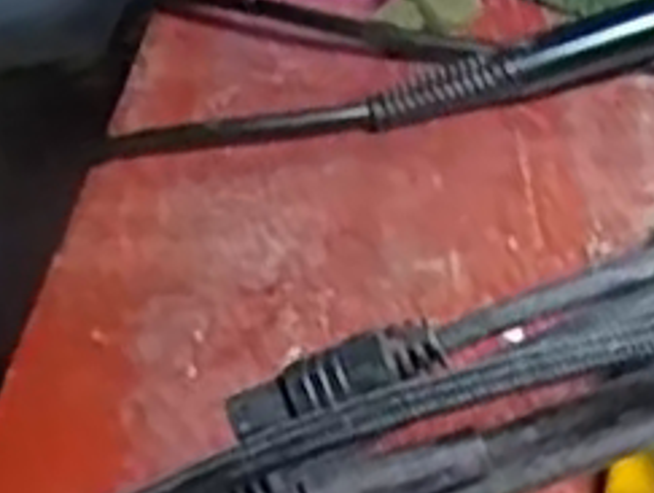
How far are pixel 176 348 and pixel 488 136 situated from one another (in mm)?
90

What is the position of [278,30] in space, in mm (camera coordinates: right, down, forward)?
(-12, -52, 376)

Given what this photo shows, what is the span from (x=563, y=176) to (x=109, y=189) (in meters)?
0.10

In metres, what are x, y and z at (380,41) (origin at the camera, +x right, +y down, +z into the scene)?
(0.013, -0.050, 0.375)

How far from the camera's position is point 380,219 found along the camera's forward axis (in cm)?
33.1

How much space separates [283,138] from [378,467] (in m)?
0.15

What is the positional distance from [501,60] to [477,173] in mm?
27

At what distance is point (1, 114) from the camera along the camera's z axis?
0.67m

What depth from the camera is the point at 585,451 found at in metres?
0.21

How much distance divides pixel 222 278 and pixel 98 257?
0.03 m

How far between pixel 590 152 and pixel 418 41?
0.05m

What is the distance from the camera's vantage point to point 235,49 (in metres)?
0.38

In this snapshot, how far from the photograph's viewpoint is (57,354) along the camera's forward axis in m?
0.30

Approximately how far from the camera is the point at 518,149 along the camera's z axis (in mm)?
340

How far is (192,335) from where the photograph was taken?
0.31 meters

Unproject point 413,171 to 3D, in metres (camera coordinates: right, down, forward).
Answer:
(0.019, -0.017, 0.341)

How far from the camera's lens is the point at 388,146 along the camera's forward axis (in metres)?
0.35

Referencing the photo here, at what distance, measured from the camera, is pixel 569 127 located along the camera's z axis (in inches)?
13.74
